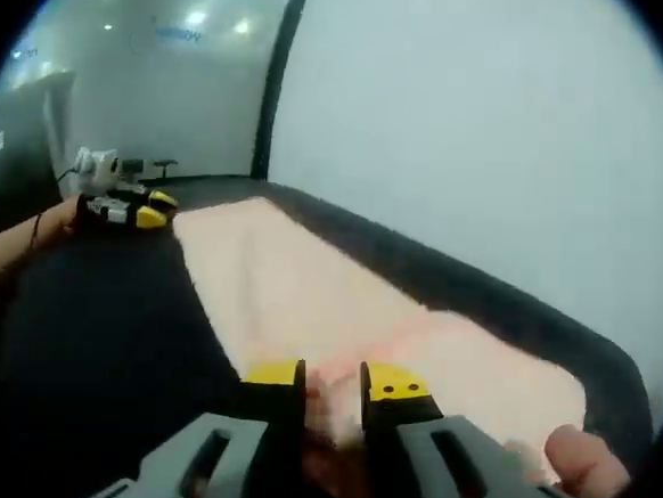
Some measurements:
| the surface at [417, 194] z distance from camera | 0.48 meters |
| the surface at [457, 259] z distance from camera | 0.44 meters |
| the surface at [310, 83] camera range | 0.63 meters |
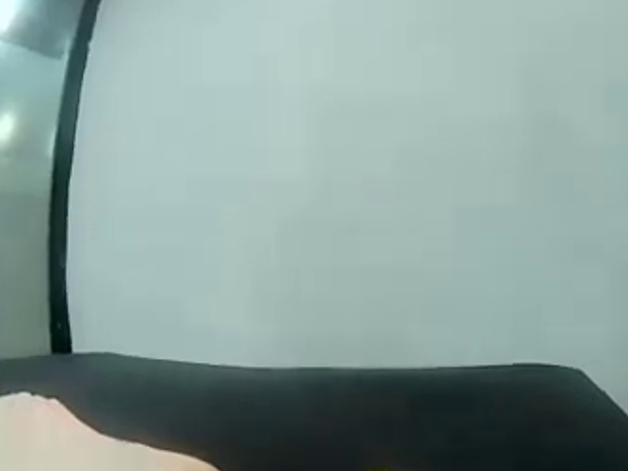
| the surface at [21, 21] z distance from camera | 0.94 meters |
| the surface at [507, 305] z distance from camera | 0.57 meters |
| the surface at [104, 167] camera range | 1.02 meters |
